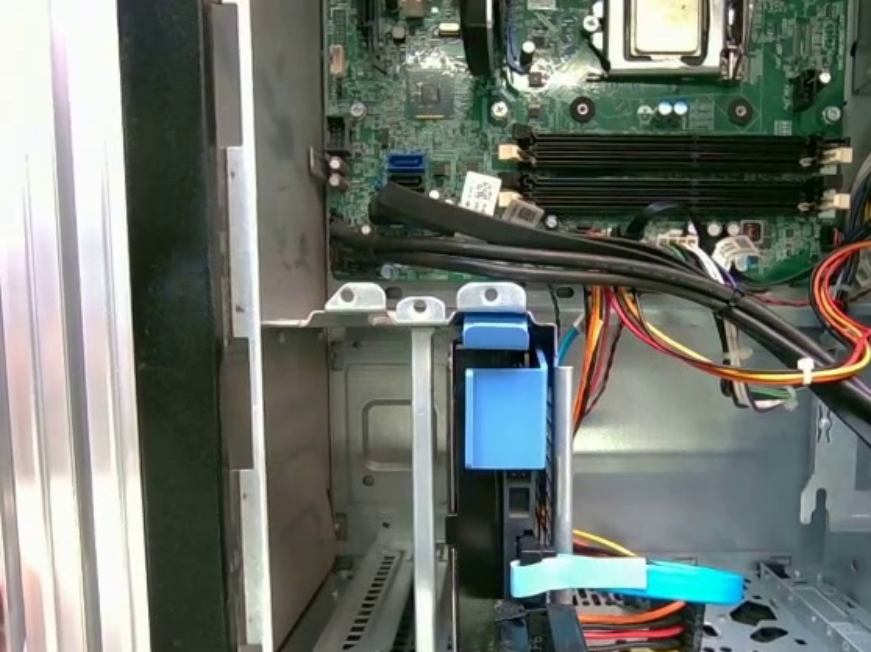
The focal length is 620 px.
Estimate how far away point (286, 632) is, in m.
0.224
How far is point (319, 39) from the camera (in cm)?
28.3
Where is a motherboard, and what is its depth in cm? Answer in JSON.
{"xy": [587, 109], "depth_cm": 29.0}
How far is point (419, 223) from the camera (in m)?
0.236
